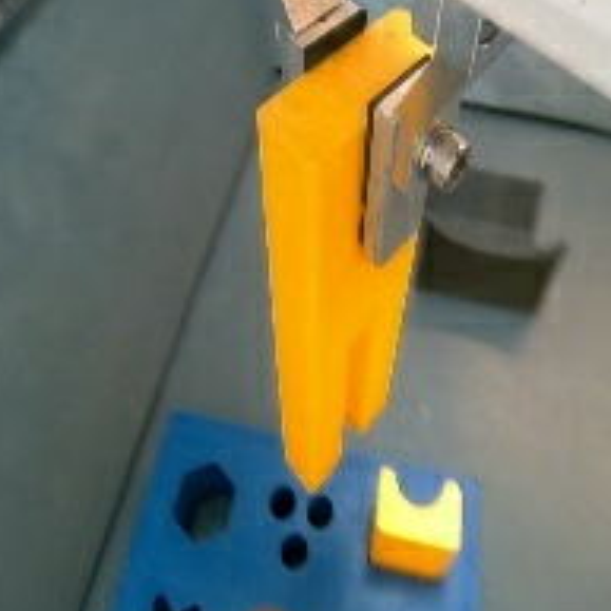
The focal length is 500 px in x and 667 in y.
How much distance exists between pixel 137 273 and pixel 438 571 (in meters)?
0.305

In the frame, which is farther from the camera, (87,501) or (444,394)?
(444,394)

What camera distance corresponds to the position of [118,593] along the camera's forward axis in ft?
1.054

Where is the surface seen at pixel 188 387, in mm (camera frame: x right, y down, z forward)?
(-104, 55, 445)

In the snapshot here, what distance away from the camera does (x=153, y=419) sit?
431 mm

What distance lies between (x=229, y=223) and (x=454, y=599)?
0.349m

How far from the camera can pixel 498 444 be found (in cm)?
41.2

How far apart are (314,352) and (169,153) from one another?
380 millimetres

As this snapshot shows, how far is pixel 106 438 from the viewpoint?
0.395 metres

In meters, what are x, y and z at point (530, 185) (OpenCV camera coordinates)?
(0.231, -0.093, 0.499)

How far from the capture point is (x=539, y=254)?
1.375ft

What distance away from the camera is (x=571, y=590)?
0.359 m

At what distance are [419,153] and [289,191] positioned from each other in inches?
1.27

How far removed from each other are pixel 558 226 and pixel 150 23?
453 mm

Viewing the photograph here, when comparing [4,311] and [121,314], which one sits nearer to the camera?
[4,311]

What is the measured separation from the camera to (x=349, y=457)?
35.8cm

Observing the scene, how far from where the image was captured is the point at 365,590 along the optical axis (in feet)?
1.044

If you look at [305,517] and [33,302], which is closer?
[305,517]

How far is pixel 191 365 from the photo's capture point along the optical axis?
0.455m

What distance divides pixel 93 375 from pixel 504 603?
339mm

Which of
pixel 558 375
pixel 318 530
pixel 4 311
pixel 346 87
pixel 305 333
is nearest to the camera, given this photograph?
pixel 346 87

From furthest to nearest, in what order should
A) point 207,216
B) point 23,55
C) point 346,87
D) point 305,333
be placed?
point 207,216
point 23,55
point 305,333
point 346,87

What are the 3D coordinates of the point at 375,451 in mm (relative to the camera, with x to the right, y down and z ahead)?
(58, 91, 413)
